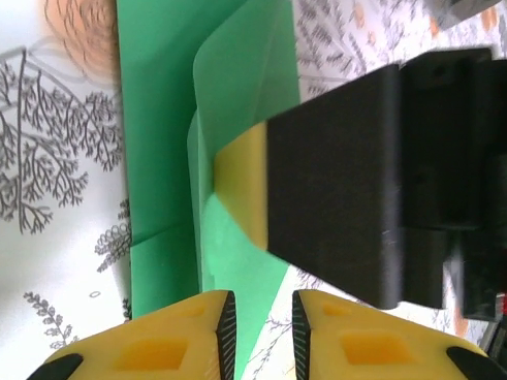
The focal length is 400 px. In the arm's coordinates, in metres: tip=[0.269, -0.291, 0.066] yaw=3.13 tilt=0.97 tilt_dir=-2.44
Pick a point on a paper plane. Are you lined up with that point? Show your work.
Paper plane: pixel (165, 107)
Going straight down, the gripper lands at: (147, 282)
Offset right in the image ≈ 0.004 m
Offset up in the image ≈ 0.057 m
Image right, in the arm's axes = (cos(yaw), sin(yaw)) = (cos(3.13), sin(3.13)) = (-1.000, 0.012)
Image up, in the arm's axes = (-sin(yaw), cos(yaw)) = (-0.012, -1.000)
Move = offset right × image right + offset up × image up = 0.004 × (-1.000, 0.012) + 0.057 × (-0.012, -1.000) = (-0.005, -0.057) m
New position = tip + move = (0.269, -0.291) + (-0.005, -0.057) = (0.264, -0.348) m
Distance to move = √((-0.005)² + (-0.057)²) = 0.057 m
Lined up (within 0.02 m)? 0.057 ≥ 0.02, so no
